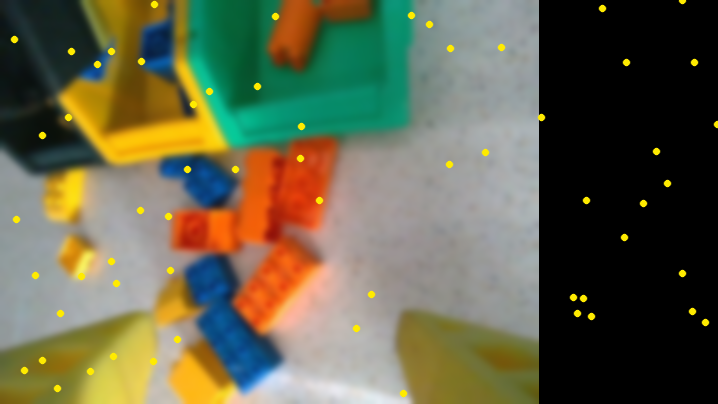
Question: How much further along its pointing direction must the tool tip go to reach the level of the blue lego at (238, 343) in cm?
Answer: About 9.4 centimeters, forward only.

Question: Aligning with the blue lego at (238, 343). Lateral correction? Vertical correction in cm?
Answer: Adjust 2.4 centimeters to the left and 11.5 centimeters down.

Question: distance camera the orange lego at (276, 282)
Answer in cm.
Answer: About 22.4 centimeters from the camera.

